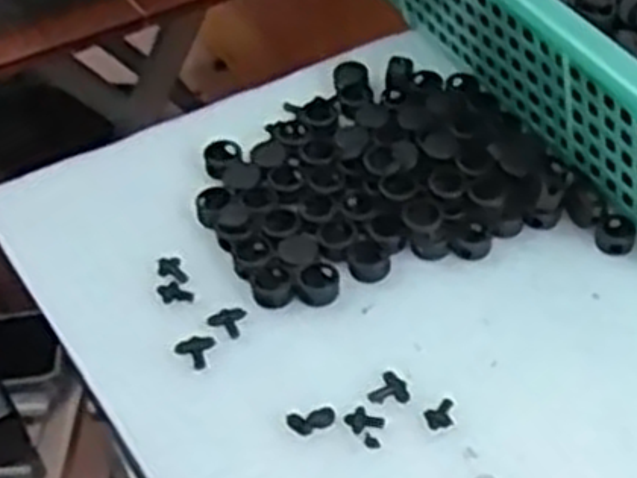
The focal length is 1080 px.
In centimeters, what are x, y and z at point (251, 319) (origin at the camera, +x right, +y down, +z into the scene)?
(-2.6, 3.2, 43.9)

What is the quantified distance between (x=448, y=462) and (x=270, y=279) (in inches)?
4.31

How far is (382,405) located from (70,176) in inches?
7.55

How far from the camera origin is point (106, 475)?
1189 mm

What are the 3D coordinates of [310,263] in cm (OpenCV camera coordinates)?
(-0.3, 1.0, 44.8)

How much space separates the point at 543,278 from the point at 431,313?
5.0 centimetres

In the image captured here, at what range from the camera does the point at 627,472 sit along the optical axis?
1.238 ft

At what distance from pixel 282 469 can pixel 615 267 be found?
162 millimetres

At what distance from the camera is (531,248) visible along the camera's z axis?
1.490ft

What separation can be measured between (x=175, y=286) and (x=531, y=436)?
0.514 feet

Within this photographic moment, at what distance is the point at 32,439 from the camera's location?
953 millimetres

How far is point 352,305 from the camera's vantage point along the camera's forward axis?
0.44 meters

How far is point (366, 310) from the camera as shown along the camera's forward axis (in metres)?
0.44

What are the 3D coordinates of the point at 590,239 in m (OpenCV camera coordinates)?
(0.117, 0.000, 0.453)

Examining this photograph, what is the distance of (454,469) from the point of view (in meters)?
0.39

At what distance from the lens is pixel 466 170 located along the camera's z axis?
0.46 meters

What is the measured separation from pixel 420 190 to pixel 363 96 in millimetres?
79

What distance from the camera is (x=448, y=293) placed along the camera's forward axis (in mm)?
442
